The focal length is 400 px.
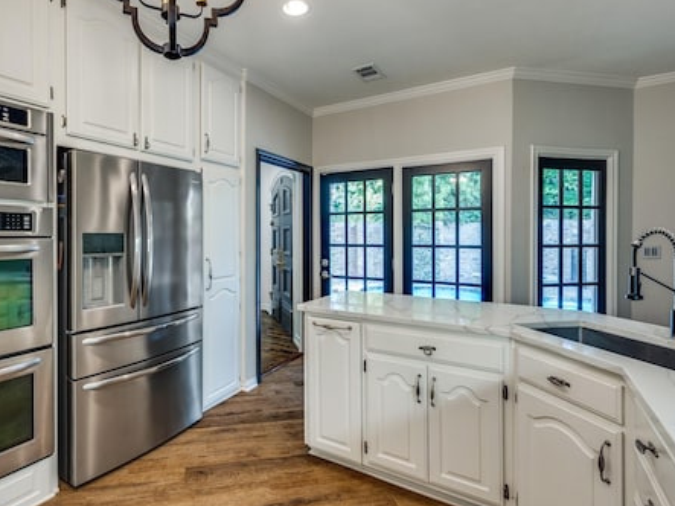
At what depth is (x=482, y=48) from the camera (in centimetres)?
303

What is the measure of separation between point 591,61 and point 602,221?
1.32 metres

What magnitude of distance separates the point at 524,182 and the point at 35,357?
3619mm

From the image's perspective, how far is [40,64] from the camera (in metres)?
1.77

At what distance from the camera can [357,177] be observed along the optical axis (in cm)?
418

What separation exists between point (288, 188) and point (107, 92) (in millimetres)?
2694

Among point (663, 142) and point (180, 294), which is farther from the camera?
point (663, 142)

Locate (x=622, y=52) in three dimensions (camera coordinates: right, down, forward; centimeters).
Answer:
(206, -148, 320)

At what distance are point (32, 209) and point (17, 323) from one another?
1.77 feet

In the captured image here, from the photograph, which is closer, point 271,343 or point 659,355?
point 659,355

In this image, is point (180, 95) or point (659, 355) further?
point (180, 95)

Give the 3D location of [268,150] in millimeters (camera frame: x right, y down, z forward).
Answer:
(-640, -932, 3558)

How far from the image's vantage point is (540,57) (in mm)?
3222

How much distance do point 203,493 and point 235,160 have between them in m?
2.25

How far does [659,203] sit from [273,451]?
369cm

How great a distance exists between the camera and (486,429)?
6.56ft

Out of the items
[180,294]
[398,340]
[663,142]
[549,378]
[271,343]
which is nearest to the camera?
[549,378]

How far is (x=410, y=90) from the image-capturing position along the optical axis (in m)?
3.78

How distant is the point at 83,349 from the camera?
1988 mm

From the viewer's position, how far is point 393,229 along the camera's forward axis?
4043 mm

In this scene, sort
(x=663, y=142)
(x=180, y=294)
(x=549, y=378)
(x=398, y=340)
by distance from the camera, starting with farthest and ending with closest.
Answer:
(x=663, y=142), (x=180, y=294), (x=398, y=340), (x=549, y=378)

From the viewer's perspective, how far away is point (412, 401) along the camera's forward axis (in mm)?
2132

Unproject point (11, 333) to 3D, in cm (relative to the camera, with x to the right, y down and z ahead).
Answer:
(-150, 37, 170)
